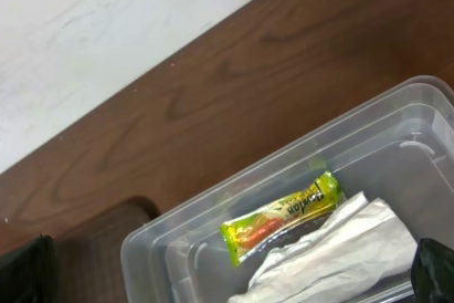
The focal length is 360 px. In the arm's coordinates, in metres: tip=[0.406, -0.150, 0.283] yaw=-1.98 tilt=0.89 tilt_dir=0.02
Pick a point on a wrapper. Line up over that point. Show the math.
Wrapper: pixel (281, 218)
Spot straight below the gripper: (369, 270)
Offset right in the image ~ -0.077 m
Offset up in the image ~ 0.050 m
Image right, in the arm's axes = (cos(yaw), sin(yaw)) = (cos(-1.98), sin(-1.98)) = (-0.398, -0.917)
Image up, in the arm's axes = (-sin(yaw), cos(yaw)) = (0.917, -0.398)
Move = offset right * image right + offset up * image up = -0.077 * (-0.398, -0.917) + 0.050 * (0.917, -0.398) = (0.076, 0.051) m
Goal = tip + move = (0.406, -0.150) + (0.076, 0.051) = (0.482, -0.099) m
Distance to move = sqrt(0.076**2 + 0.051**2) = 0.092 m
Lined up before the move (within 0.02 m)? 0.092 >= 0.02, so no
